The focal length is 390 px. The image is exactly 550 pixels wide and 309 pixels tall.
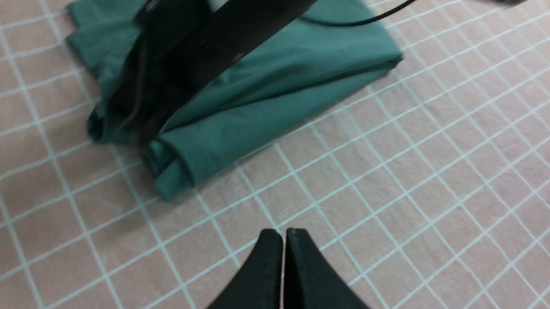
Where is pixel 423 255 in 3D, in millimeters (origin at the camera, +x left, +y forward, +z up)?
(-144, 383, -95)

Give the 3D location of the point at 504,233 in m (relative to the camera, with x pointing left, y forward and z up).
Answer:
(-0.242, 0.415, -0.079)

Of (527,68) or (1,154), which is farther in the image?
(527,68)

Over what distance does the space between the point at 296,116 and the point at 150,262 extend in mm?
198

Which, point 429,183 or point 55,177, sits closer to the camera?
point 55,177

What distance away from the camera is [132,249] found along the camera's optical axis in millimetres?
332

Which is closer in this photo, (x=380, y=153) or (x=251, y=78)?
(x=251, y=78)

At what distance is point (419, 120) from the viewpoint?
467mm

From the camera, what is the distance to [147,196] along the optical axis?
0.35m

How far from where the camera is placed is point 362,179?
1.349ft

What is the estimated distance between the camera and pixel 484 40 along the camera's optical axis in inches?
22.47

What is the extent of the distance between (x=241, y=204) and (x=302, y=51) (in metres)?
0.18

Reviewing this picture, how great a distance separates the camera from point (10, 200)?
33.0cm

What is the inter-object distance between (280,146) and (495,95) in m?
0.32

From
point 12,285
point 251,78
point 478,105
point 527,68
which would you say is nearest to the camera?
point 12,285

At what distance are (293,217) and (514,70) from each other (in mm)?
411

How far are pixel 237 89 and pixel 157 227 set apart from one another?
150mm

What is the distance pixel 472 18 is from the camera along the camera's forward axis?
0.59 m

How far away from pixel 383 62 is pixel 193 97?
273 mm

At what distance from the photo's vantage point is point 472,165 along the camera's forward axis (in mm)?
451

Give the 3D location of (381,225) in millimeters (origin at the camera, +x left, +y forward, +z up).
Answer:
(-105, 390, -66)

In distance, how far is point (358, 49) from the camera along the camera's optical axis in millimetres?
445

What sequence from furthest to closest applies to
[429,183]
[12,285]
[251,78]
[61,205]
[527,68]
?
[527,68] → [429,183] → [251,78] → [61,205] → [12,285]
